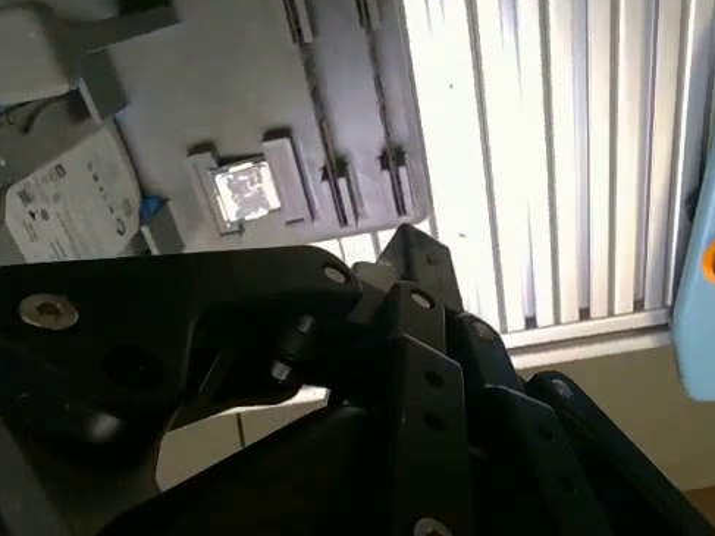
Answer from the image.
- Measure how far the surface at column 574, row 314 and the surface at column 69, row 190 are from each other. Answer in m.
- 0.332m
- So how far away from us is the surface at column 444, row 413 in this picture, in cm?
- 8.4cm
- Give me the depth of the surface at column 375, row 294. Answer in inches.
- 4.8in
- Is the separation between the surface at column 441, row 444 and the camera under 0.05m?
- no
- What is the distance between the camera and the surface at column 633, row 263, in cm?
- 39.3cm
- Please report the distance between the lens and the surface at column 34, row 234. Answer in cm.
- 26.7cm
